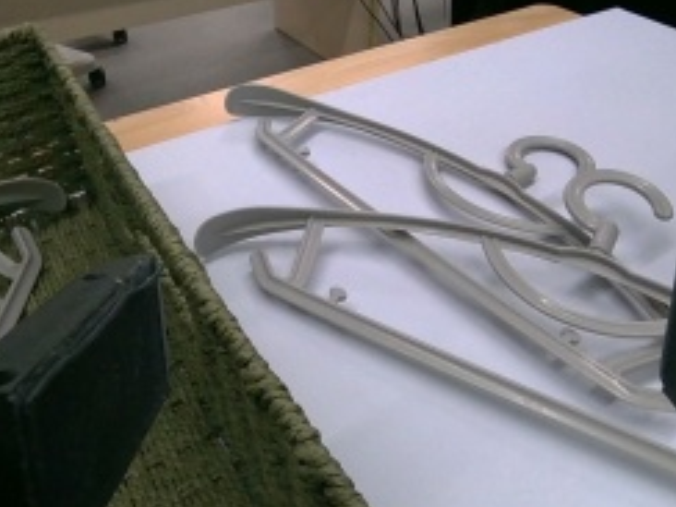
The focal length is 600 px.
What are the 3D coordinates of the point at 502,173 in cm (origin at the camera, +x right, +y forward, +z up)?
(12.0, 43.2, 5.8)

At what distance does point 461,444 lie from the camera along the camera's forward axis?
268mm

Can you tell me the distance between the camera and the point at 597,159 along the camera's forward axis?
0.445 m

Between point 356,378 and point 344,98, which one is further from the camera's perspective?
point 344,98

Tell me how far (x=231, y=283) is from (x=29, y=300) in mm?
107

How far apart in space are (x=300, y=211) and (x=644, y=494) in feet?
0.744

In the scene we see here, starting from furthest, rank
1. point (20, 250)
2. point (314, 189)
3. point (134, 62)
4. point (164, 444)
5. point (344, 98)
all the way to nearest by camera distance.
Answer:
point (134, 62)
point (344, 98)
point (314, 189)
point (20, 250)
point (164, 444)

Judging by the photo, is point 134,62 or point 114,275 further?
point 134,62

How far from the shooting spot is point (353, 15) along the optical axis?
6.022 ft

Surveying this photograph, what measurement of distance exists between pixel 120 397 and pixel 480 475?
0.210 metres

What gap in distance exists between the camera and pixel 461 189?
41.7 cm

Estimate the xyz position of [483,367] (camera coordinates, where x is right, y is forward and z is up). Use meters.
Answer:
(0.073, 0.302, -0.057)

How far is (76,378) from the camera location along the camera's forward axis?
7.2 cm

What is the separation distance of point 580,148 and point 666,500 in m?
0.279

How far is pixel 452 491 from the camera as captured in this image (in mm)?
251

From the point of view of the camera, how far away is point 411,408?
28.2 centimetres

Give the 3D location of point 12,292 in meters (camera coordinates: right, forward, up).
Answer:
(-0.170, 0.317, -0.020)

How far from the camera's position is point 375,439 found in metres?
0.270

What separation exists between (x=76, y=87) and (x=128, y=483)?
177 mm

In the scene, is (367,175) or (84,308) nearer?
(84,308)

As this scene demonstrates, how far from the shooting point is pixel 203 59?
6.550ft

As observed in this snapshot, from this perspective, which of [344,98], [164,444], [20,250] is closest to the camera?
[164,444]

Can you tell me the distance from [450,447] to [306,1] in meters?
1.978
